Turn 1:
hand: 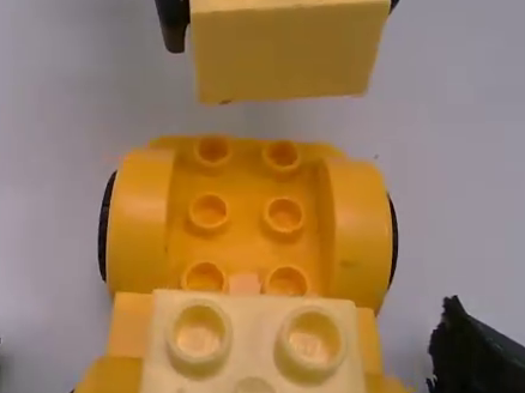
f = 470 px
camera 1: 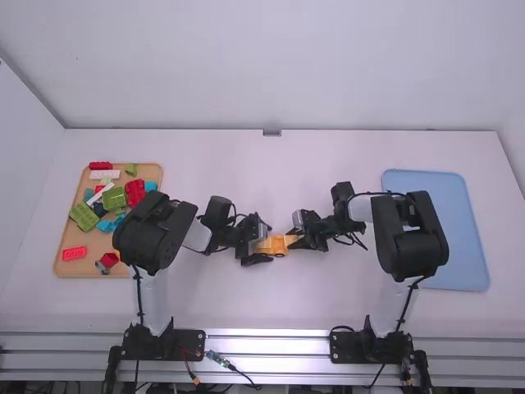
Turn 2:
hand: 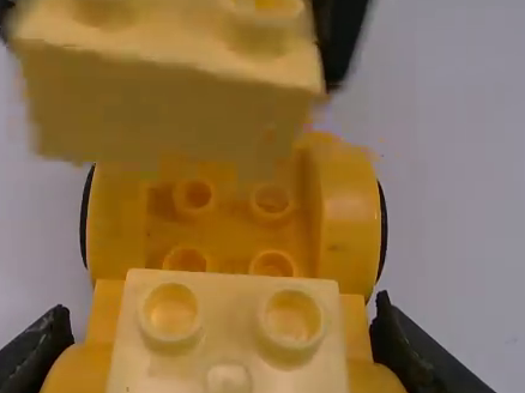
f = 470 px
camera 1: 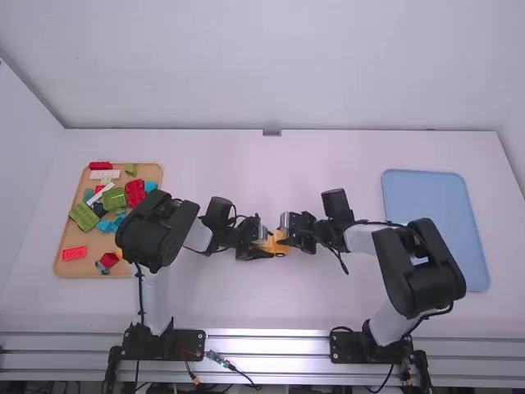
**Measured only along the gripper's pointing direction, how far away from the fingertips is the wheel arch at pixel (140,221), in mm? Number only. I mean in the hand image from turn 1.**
7

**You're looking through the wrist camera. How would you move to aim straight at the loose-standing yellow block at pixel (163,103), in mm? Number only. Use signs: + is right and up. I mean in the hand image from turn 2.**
(-6, 55)

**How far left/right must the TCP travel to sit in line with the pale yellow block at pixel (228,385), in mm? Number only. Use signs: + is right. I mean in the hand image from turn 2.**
2

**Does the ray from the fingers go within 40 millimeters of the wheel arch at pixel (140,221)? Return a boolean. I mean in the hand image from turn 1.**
true

